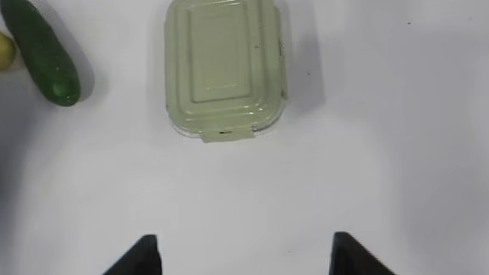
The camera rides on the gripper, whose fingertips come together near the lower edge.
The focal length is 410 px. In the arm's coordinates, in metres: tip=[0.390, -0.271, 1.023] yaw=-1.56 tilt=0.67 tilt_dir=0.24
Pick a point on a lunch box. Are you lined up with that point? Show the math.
Lunch box: at (223, 58)
Going straight down, the gripper lands at: (289, 265)
Offset right in the image ≈ -0.047 m
Offset up in the image ≈ 0.175 m
Image right, in the arm's axes = (cos(yaw), sin(yaw)) = (cos(-1.56), sin(-1.56)) = (0.011, -1.000)
Image up, in the arm's axes = (-sin(yaw), cos(yaw)) = (1.000, 0.011)
Move = offset right × image right + offset up × image up = -0.047 × (0.011, -1.000) + 0.175 × (1.000, 0.011) = (0.174, 0.049) m
Target = tip + move = (0.390, -0.271) + (0.174, 0.049) = (0.564, -0.222) m
Distance to move = √(0.174² + 0.049²) = 0.181 m
Lined up (within 0.02 m)? 0.181 ≥ 0.02, so no
